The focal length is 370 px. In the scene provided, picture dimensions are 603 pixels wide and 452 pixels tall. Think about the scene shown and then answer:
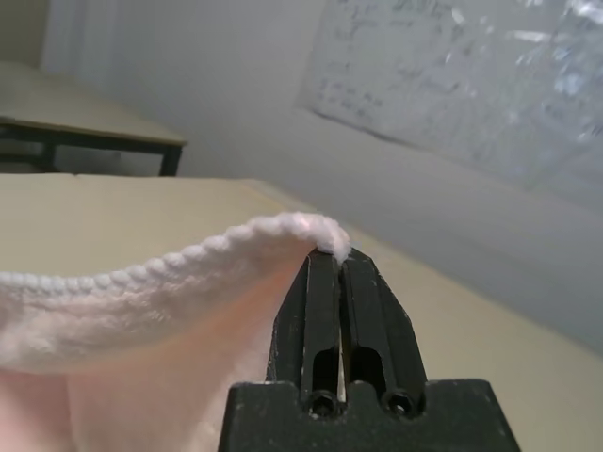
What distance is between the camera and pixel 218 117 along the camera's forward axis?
1.739m

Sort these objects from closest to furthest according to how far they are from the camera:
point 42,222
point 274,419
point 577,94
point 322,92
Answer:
point 274,419
point 42,222
point 577,94
point 322,92

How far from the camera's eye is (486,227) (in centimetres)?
114.3

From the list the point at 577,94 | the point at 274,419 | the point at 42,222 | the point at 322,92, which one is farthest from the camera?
the point at 322,92

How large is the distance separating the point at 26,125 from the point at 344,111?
101.6 centimetres

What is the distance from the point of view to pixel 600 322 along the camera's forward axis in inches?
39.45

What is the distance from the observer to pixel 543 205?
1056 millimetres

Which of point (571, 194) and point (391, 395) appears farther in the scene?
point (571, 194)

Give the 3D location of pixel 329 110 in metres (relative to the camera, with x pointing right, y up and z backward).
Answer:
(0.124, 0.450, -1.418)

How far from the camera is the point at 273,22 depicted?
59.79 inches

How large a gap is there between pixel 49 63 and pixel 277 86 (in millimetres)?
1553

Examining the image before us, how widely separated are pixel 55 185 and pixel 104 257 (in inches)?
10.38

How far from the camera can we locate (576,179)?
100.8 cm

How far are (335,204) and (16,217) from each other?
1068 mm

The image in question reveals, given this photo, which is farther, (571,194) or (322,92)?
(322,92)

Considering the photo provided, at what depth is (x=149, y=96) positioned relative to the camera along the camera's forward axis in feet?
6.583

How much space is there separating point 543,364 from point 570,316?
1.560ft

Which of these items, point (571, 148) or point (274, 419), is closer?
point (274, 419)

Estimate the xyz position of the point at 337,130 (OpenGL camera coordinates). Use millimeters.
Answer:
(154, 369, -1404)

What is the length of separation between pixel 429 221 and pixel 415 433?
1256 millimetres

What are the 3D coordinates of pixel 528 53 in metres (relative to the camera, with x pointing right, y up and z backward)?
(0.658, 0.499, -1.039)

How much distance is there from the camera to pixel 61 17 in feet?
6.827

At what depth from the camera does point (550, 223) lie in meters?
1.050
